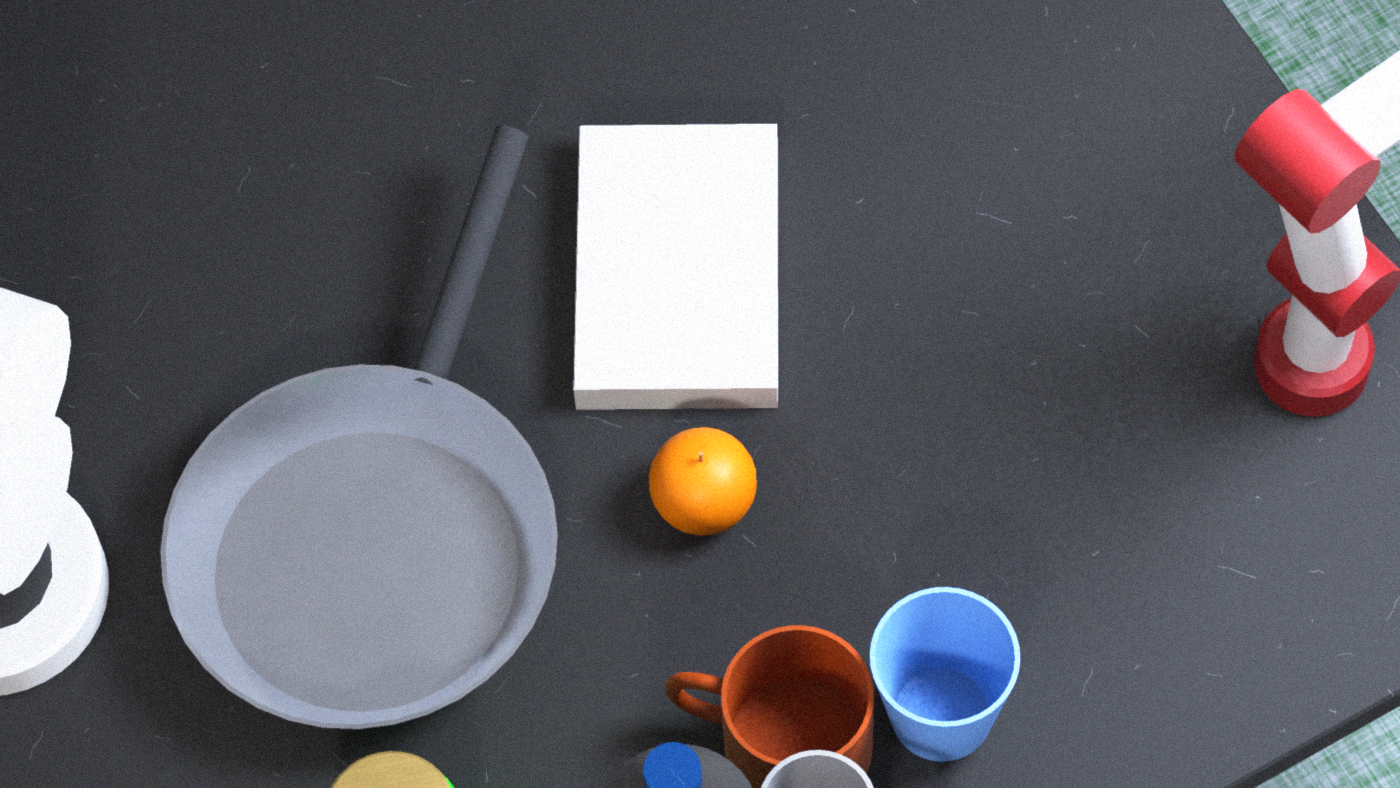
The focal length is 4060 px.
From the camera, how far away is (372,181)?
260.9 centimetres

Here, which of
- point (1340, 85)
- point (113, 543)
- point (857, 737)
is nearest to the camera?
point (857, 737)

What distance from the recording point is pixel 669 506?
8.056 ft

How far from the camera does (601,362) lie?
251.4 cm

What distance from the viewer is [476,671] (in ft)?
7.992

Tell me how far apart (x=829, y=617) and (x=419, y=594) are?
250mm

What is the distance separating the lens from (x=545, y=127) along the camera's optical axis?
2623mm

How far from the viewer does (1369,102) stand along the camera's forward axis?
88.30 inches

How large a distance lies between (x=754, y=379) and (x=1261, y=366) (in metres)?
0.313

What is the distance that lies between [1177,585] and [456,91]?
1.875 ft

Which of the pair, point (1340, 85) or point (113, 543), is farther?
point (1340, 85)

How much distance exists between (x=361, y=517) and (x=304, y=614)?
0.236 feet

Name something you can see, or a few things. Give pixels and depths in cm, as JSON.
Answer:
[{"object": "pan", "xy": [367, 525], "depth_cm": 249.9}, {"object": "cup", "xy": [944, 670], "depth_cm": 244.6}]

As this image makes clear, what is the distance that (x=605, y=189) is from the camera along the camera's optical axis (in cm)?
256.7

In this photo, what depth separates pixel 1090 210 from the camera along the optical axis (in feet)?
8.477

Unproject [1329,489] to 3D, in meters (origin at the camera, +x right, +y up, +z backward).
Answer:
(0.387, -0.059, -2.494)

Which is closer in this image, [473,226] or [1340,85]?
[473,226]

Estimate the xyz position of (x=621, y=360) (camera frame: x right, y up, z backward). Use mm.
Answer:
(-49, 21, -2514)
